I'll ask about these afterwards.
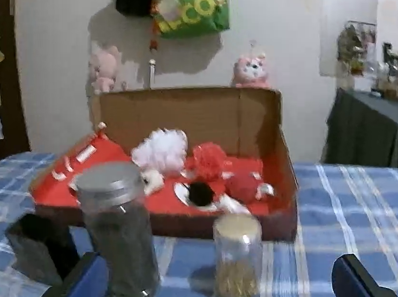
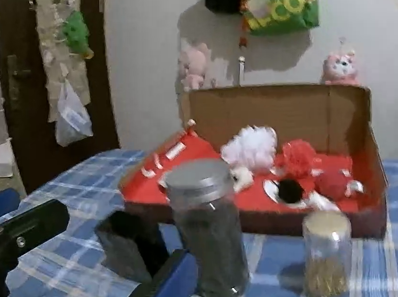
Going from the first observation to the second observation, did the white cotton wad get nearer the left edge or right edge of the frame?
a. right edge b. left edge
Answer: a.
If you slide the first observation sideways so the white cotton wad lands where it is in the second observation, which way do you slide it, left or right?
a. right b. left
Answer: a.
